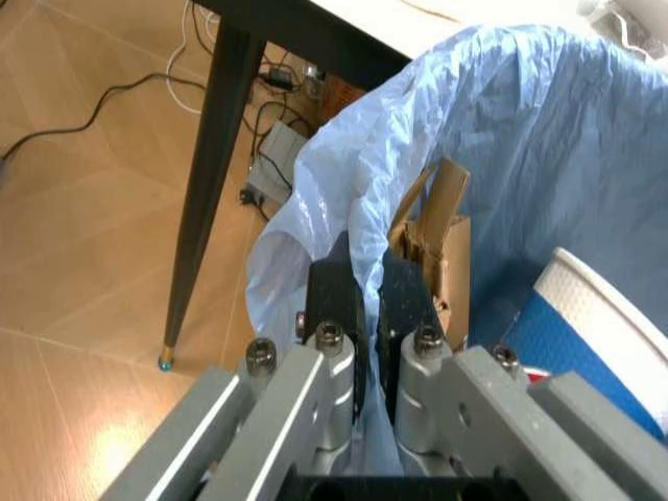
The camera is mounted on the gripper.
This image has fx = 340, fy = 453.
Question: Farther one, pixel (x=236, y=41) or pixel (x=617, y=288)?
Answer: pixel (x=236, y=41)

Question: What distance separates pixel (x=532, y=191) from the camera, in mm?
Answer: 201

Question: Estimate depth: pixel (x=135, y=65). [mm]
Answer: 1119

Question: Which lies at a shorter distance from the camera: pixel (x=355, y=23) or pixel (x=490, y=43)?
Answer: pixel (x=490, y=43)

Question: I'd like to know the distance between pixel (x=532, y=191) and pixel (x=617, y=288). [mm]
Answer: 71

